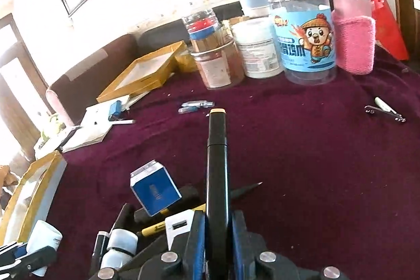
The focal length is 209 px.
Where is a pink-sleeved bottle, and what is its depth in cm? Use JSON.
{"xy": [353, 36], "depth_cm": 23.5}
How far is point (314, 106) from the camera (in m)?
0.263
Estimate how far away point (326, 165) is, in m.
0.196
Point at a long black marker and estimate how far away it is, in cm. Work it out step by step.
Position in the image: (217, 192)
Edges: (206, 217), (231, 217)
Size in the image = 231 − 206 = 25 px
Actual size ≈ 1.4 cm
Depth = focal length × actual size ÷ size in the image = 209 × 1.4 ÷ 25 = 11.7 cm
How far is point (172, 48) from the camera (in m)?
0.689
